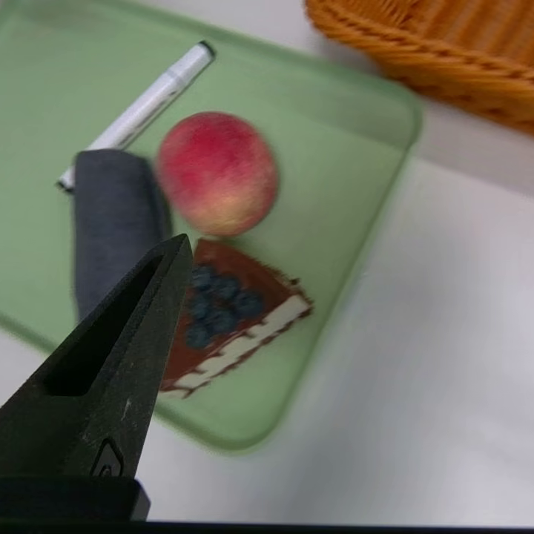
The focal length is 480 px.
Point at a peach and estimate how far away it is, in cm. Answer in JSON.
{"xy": [218, 179], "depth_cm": 27.0}
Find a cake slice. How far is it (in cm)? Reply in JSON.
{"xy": [244, 305], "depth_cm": 26.0}
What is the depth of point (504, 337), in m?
0.288
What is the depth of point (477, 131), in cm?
32.7
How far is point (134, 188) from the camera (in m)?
0.306
